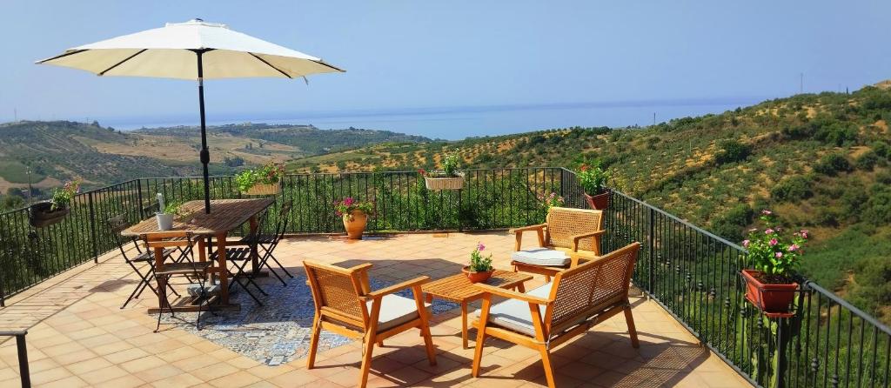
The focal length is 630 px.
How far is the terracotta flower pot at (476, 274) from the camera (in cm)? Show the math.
Edges: (462, 271), (492, 274)
Real size ≈ 21.2 cm
Size in the image = √((492 - 462)² + (274 - 271)²) = 30 px
Distance from the camera = focal length × real size / size in the image = 630 × 21.2 / 30 = 445.2 cm
